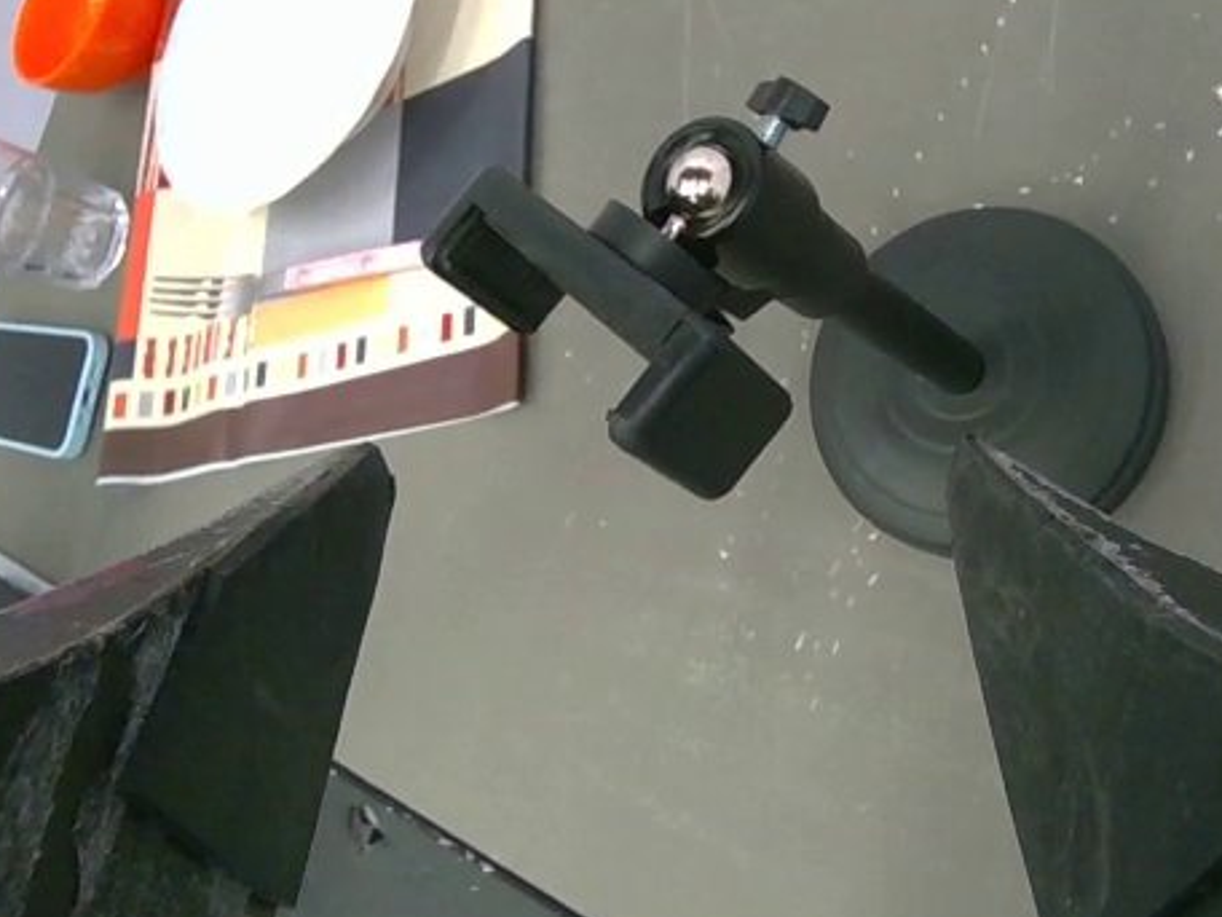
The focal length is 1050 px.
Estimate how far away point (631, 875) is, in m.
0.360
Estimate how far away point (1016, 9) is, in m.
0.366
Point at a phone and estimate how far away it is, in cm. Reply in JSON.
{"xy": [36, 379], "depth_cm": 64.7}
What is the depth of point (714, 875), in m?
0.344
